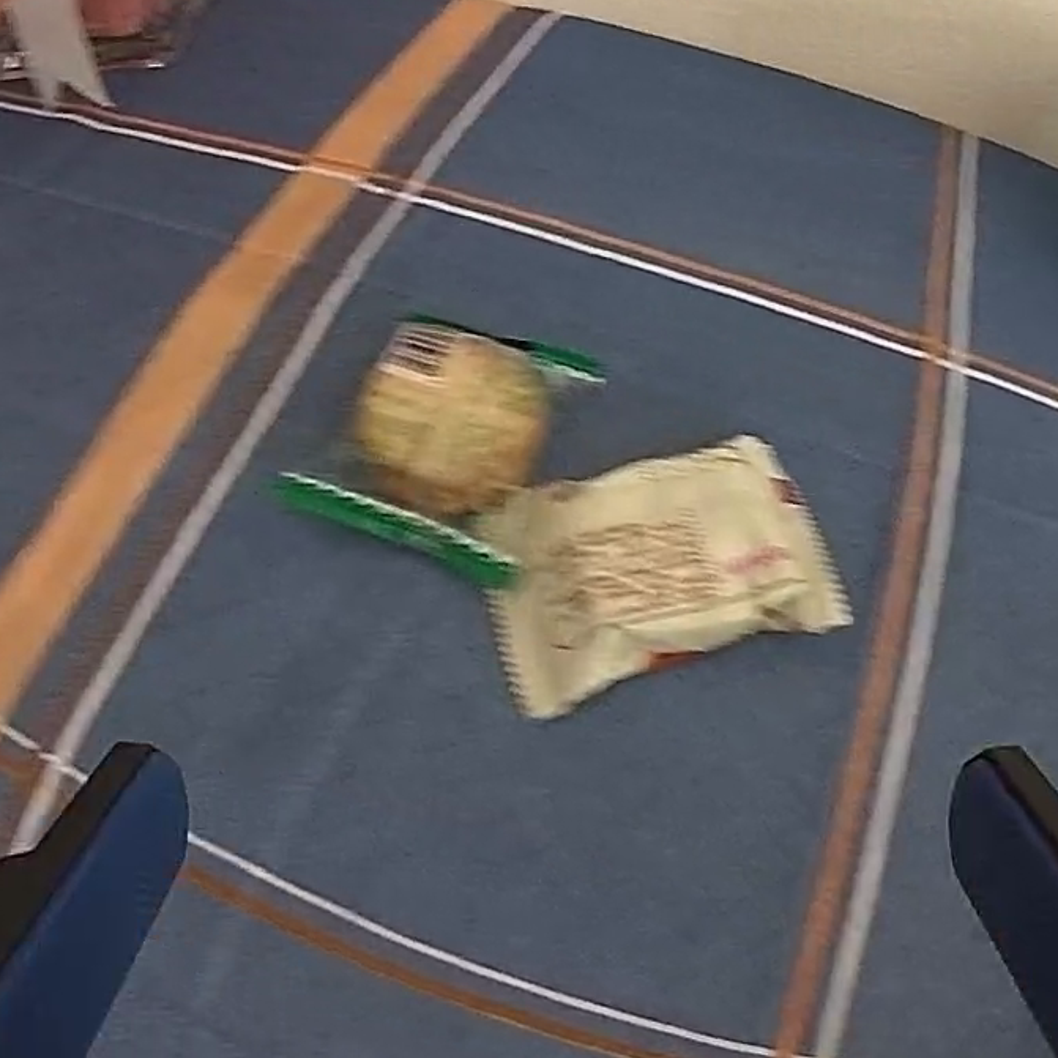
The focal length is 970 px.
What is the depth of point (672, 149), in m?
0.357
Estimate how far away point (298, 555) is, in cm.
25.2
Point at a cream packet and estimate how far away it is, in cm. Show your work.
Pixel: (666, 558)
Endpoints: (494, 618), (810, 518)
Apparent size = sqrt((810 - 494)**2 + (618 - 518)**2) = 331 px
Real size ~ 8.8 cm
Distance from the camera = focal length * real size / apparent size = 970 * 8.8 / 331 = 25.8 cm
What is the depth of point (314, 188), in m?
0.329
